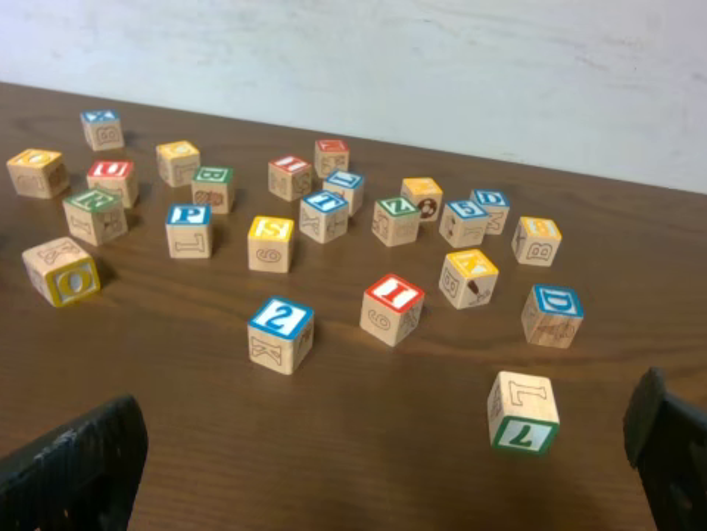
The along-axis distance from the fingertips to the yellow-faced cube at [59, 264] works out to 19.4 centimetres.
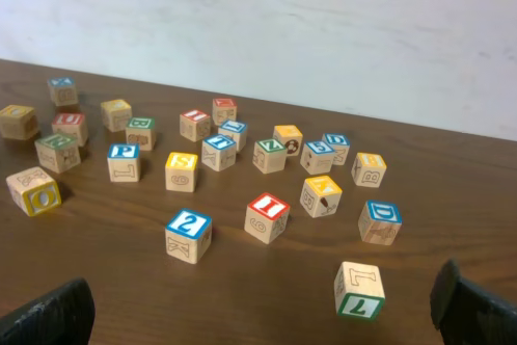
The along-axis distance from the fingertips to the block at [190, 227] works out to 16.7 centimetres.
